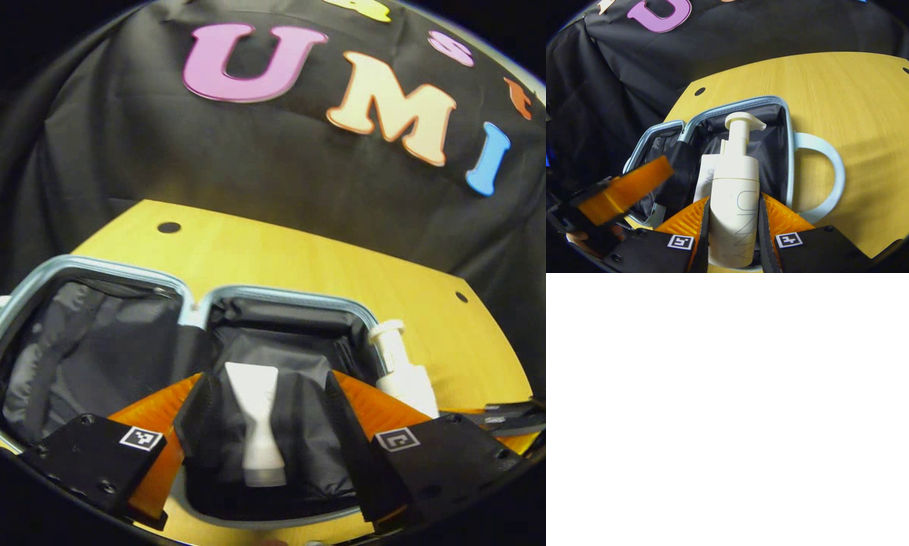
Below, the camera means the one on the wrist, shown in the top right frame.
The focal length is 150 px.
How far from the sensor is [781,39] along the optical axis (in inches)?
16.84

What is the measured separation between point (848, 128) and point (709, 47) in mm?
617

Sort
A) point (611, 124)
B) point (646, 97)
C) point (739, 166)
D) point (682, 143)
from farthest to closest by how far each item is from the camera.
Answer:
point (646, 97) > point (611, 124) > point (682, 143) > point (739, 166)

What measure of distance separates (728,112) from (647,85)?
27.64 inches

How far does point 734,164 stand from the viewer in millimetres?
125

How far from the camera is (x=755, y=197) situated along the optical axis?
0.117 meters

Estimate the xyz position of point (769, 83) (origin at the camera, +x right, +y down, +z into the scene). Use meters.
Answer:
(0.135, -0.199, 0.438)

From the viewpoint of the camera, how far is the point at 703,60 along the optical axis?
1.977 ft

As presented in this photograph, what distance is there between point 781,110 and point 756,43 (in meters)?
0.434

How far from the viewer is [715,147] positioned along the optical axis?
0.358m

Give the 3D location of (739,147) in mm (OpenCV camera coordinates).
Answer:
(12, 11, 139)

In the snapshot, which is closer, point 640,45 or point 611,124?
point 640,45

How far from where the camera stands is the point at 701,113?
0.347 meters

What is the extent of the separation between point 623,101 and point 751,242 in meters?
0.942

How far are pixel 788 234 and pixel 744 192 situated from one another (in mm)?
57

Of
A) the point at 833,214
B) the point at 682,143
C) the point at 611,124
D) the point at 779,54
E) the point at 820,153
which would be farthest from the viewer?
the point at 611,124

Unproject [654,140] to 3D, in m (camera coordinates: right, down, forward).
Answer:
(-0.268, 0.014, 0.486)

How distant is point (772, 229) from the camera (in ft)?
0.258

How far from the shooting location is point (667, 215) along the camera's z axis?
0.807 ft

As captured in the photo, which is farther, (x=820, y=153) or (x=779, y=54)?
(x=779, y=54)

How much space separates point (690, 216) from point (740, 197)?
0.046 m

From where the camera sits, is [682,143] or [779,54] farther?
[779,54]

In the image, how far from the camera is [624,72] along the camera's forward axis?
638mm
